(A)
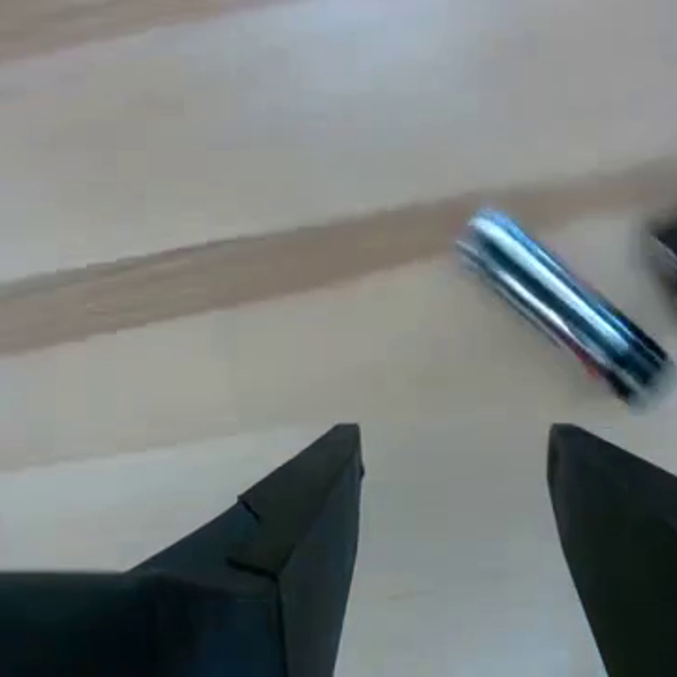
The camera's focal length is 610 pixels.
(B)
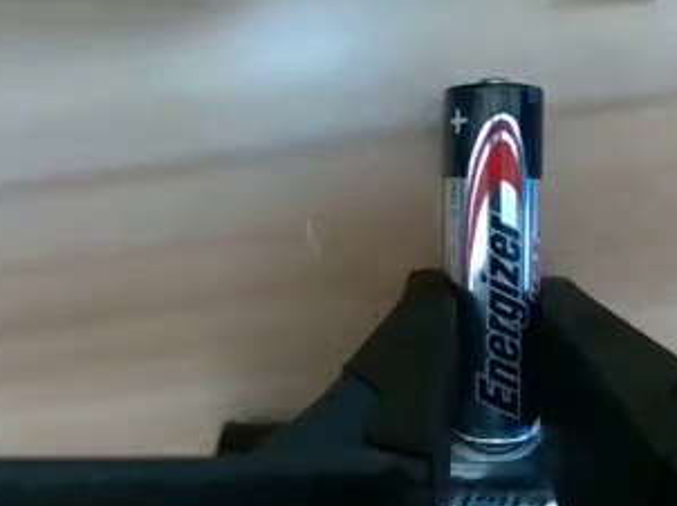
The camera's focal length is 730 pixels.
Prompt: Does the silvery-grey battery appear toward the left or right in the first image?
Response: right

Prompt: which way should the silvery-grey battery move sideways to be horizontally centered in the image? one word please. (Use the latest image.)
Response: left

